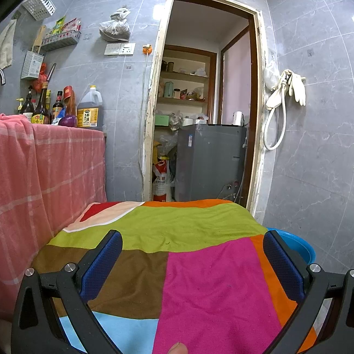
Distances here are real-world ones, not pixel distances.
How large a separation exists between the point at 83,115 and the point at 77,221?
0.551 meters

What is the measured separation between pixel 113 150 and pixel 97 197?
0.966 feet

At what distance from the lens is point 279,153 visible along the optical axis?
0.955 meters

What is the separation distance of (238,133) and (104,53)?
3.903 ft

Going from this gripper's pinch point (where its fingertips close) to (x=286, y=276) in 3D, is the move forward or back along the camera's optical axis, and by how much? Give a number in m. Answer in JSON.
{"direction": "back", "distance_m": 0.066}

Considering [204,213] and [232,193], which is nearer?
[204,213]

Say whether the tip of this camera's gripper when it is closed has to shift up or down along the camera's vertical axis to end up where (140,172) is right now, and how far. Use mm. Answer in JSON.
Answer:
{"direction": "up", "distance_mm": 67}

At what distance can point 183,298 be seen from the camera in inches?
7.27

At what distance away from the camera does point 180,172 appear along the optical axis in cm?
164.2

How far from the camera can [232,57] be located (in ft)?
5.130

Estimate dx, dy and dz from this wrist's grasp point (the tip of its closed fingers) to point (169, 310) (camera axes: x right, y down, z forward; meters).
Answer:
(-0.024, 0.131, 0.034)

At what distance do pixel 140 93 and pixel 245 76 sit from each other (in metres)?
1.160

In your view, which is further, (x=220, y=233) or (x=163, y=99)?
(x=163, y=99)

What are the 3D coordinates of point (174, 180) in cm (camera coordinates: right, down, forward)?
(-2.9, 3.5, 185.3)

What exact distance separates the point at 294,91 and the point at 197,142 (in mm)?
805

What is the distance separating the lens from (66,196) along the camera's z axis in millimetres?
371

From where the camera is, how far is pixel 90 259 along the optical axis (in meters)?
0.074

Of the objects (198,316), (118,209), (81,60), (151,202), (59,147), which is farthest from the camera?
(81,60)

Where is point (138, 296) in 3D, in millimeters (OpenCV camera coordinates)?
(-56, 160, 180)

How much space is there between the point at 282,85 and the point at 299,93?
13.4cm

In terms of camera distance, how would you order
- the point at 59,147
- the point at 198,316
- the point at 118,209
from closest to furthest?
the point at 198,316, the point at 59,147, the point at 118,209

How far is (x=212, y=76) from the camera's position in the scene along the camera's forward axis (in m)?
1.965

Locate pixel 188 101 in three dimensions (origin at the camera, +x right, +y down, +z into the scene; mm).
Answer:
(143, -1009, 2076)

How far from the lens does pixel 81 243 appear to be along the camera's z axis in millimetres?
270

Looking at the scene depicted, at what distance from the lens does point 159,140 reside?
1.896 m

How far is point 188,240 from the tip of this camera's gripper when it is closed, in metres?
0.228

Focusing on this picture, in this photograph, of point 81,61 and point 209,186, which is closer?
point 81,61
